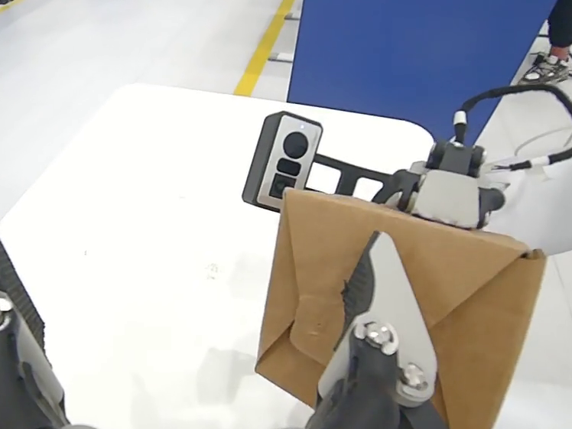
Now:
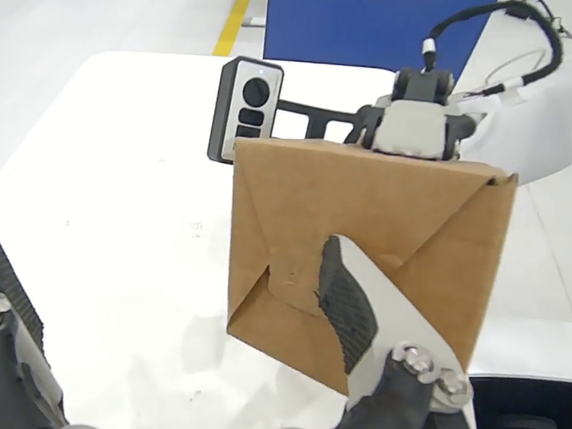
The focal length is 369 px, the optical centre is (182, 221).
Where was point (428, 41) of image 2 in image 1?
[460, 113]
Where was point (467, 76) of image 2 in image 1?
[492, 125]
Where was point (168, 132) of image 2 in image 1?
[193, 169]
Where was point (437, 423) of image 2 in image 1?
on the gripper
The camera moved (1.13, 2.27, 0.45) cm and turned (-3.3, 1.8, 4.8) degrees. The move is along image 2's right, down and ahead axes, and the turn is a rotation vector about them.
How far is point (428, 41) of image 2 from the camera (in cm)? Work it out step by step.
Same point in image 1: (460, 113)
Lens distortion: too large to triangulate
Estimated depth ≈ 24.3 cm
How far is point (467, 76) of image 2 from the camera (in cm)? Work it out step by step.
Same point in image 1: (492, 125)
Lens distortion: too large to triangulate
Estimated depth ≈ 174.6 cm
